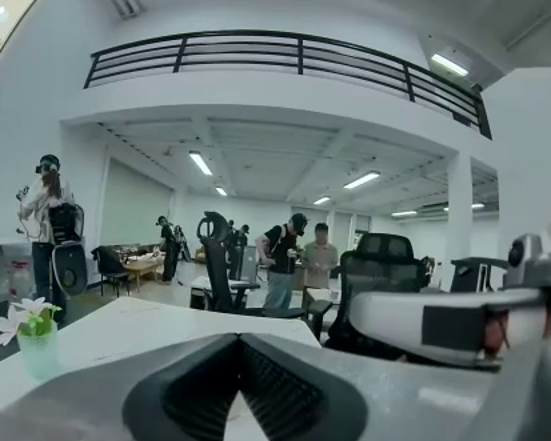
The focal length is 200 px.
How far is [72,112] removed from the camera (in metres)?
1.65

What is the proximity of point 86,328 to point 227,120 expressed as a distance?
108.20 inches

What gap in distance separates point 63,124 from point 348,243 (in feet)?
21.22

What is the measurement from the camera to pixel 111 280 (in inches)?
106.44

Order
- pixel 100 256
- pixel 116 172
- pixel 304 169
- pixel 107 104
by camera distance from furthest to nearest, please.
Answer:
pixel 304 169 → pixel 116 172 → pixel 100 256 → pixel 107 104

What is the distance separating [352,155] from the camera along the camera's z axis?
340.0 cm

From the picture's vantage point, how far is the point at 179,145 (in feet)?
11.01

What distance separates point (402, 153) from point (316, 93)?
6.298 feet

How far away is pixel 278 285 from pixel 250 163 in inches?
108.23

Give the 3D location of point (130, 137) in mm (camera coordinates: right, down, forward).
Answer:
(-2556, -1568, 2914)

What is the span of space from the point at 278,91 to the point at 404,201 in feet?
16.52

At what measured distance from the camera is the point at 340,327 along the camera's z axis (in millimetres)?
1164

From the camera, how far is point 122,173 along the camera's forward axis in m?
3.24

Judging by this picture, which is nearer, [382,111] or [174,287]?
[382,111]

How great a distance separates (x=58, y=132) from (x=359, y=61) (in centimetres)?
409.8

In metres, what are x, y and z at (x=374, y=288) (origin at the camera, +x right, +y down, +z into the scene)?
(0.604, 0.398, 1.162)

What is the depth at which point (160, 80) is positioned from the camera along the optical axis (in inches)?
70.88

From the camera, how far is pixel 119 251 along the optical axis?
3.12m

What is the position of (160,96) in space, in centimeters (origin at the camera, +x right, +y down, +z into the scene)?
(-119.6, -140.8, 179.8)

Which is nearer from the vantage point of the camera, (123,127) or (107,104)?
(107,104)

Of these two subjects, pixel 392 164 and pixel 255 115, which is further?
pixel 392 164

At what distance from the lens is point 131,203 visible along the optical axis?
3.65m

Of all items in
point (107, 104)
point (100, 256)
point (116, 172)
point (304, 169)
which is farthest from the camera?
point (304, 169)
